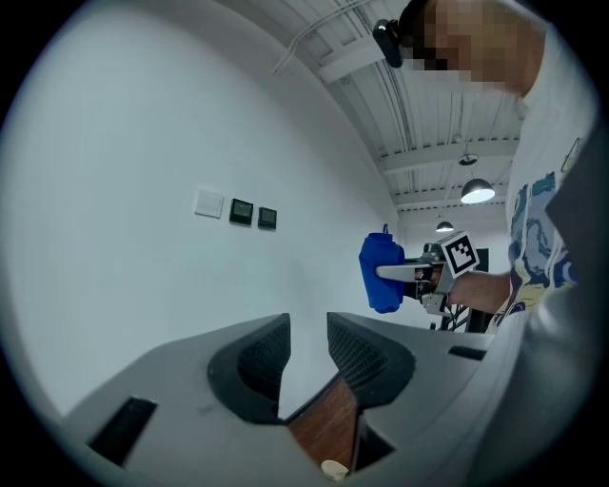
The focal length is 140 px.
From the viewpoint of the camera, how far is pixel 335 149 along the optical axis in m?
1.170

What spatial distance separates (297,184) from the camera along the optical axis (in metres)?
0.765

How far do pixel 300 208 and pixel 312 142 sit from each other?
0.558 meters

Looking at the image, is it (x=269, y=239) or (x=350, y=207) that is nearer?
(x=269, y=239)

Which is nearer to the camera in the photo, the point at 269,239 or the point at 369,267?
the point at 369,267

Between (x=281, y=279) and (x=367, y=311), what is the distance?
1.338 m

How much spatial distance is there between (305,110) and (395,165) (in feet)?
7.193

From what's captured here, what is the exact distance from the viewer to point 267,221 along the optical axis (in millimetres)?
603

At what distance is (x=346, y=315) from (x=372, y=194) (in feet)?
7.302

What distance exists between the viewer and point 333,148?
114.7 cm

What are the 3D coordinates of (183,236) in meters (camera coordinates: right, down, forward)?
(-0.380, -0.021, 0.366)

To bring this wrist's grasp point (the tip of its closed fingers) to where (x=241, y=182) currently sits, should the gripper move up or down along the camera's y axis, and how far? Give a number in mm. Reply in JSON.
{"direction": "up", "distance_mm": 297}

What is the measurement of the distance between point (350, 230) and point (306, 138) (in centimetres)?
82.9

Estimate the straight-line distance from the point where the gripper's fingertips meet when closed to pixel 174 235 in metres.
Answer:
0.475

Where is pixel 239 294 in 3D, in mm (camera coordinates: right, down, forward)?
(-247, 192, 491)

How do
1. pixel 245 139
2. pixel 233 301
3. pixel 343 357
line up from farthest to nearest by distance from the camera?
pixel 245 139, pixel 233 301, pixel 343 357

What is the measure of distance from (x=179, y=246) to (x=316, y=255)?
67.2 cm

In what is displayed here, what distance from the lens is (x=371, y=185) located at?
1.982 m

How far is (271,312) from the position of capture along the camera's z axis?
0.585m

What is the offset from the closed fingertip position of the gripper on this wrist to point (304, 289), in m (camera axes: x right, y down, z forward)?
(-0.012, 0.199, 0.644)

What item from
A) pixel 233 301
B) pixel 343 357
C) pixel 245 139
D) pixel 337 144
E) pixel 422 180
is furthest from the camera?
pixel 422 180

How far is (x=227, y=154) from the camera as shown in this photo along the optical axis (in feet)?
1.534

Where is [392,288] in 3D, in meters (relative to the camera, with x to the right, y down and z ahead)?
(0.155, 0.082, 0.228)

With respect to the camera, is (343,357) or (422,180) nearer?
(343,357)

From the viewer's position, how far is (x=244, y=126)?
1.671 ft

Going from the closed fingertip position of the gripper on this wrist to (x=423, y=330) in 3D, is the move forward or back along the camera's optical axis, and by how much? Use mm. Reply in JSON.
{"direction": "back", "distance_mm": 51}

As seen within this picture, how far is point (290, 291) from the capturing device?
0.678 metres
